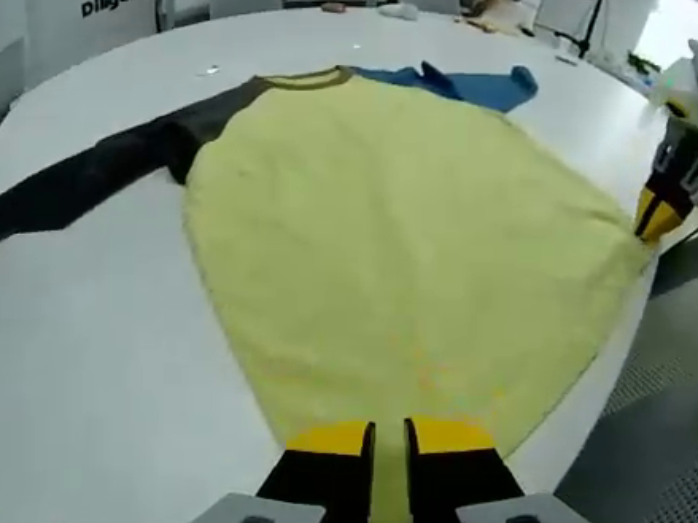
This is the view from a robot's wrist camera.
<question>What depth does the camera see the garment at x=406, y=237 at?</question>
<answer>20.9 cm from the camera.</answer>
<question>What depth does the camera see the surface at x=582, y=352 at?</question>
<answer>16.1 cm from the camera.</answer>
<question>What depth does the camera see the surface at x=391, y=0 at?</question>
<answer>121.7 cm from the camera.</answer>
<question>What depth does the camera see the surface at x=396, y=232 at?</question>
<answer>21.1 cm from the camera.</answer>
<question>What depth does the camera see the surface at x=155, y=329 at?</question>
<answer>15.7 cm from the camera.</answer>
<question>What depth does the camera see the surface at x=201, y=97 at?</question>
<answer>34.8 cm from the camera.</answer>
